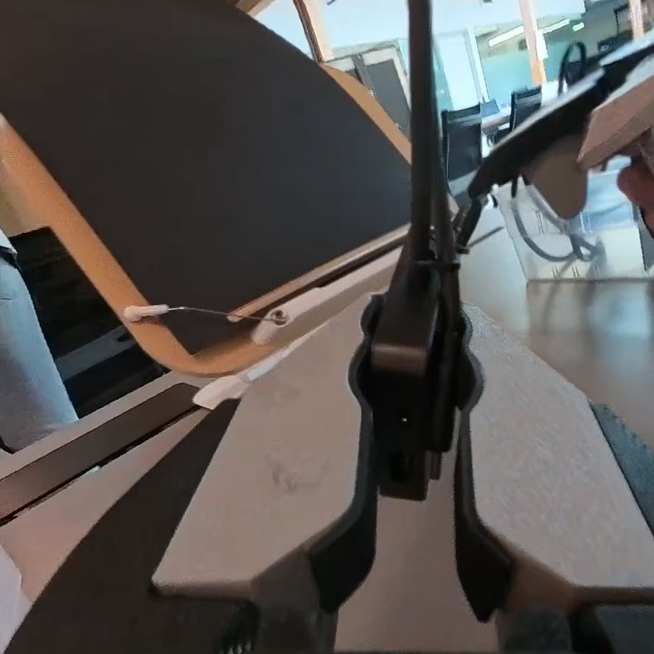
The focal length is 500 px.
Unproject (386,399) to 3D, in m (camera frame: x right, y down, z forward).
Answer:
(0.014, 0.016, 0.108)

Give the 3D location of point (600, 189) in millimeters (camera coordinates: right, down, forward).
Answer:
(237, -118, 395)

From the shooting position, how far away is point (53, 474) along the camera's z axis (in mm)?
501

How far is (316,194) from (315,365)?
355 millimetres

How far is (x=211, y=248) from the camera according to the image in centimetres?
38.1

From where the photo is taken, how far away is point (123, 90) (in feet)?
1.47

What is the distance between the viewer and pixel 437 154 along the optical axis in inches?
4.58

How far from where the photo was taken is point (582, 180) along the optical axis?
10.44 inches

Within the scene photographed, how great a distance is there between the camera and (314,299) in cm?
37.6

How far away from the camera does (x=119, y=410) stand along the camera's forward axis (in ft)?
1.99

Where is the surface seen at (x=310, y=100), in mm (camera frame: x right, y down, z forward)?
(-8, -218, 504)

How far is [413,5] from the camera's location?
11.1 cm

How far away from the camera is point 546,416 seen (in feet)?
0.27
